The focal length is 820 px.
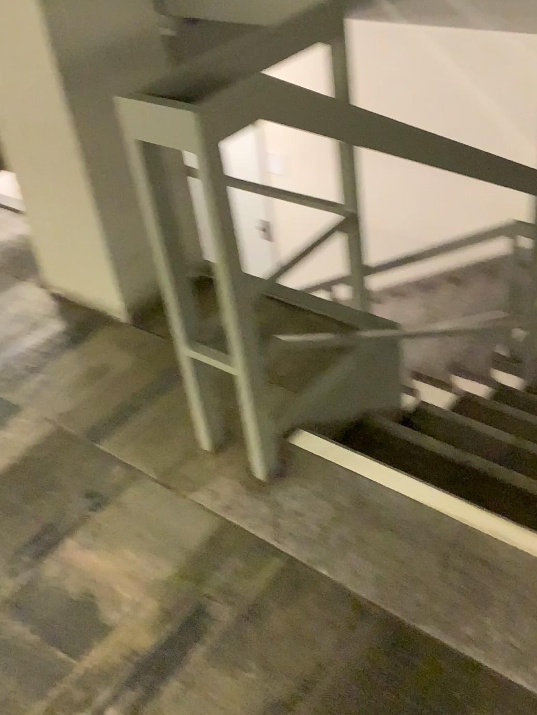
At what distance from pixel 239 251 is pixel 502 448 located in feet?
3.12

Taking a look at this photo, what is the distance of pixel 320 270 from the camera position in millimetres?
2486

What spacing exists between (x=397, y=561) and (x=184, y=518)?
481 mm

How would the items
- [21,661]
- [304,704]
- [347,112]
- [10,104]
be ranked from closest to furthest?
[304,704] → [21,661] → [347,112] → [10,104]

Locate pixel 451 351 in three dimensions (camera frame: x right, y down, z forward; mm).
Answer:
(610, -19, 2736)

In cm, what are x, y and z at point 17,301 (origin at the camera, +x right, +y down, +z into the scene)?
(-82, -18, 270)

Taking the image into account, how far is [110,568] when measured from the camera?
178 cm

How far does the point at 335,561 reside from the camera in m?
1.72

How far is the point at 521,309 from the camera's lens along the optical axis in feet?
9.96

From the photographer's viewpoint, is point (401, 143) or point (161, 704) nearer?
point (161, 704)

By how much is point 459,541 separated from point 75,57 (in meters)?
1.51

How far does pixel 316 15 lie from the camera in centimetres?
188

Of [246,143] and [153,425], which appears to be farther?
[246,143]

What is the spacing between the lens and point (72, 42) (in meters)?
2.07

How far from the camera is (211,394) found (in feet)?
6.86

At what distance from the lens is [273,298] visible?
2.18 meters

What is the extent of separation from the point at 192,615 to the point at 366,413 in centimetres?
87

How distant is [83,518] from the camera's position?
6.25ft

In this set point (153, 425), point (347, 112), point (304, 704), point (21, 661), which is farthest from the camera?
point (153, 425)

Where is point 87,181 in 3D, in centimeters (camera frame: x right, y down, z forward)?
(-51, -49, 229)

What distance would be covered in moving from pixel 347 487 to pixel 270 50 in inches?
39.0

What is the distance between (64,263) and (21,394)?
0.48 metres
